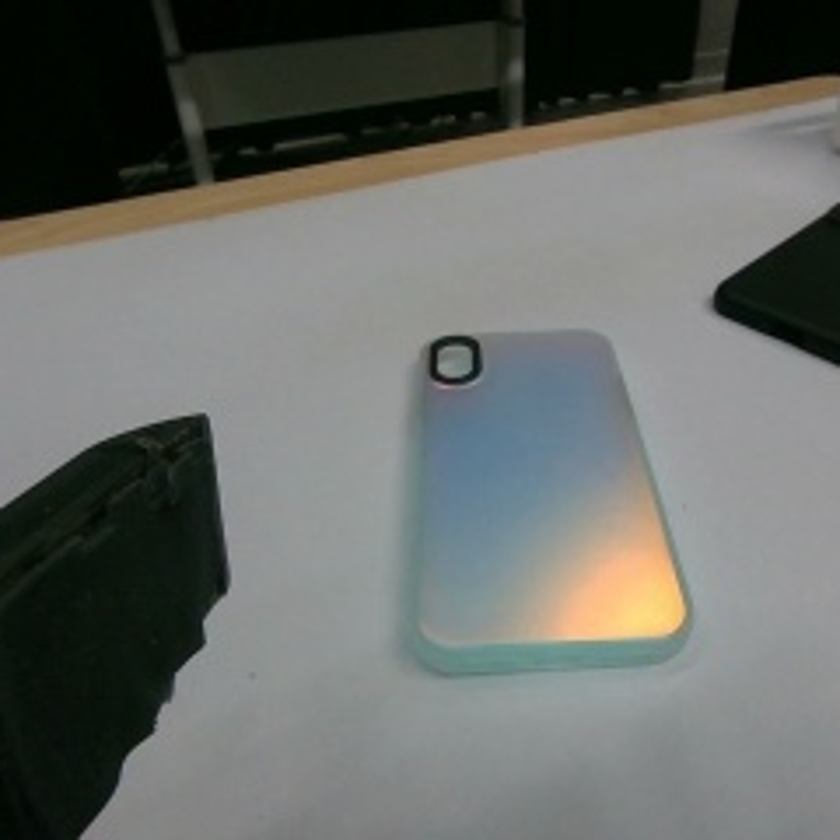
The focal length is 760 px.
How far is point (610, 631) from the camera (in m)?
0.194
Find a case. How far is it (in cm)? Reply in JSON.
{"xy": [547, 586], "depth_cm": 20.4}
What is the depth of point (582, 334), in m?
0.298
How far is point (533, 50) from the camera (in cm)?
231.3
